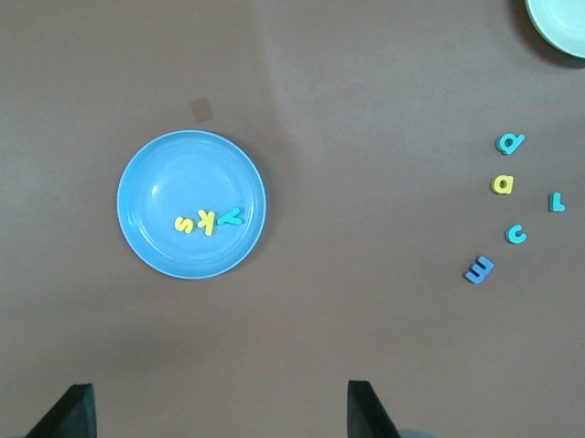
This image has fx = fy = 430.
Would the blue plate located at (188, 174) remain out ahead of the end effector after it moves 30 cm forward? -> yes
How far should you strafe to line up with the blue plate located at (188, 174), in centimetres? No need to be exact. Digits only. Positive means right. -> -7
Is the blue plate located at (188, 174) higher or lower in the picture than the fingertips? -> higher
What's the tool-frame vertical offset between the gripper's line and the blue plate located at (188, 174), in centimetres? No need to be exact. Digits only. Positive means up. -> +10
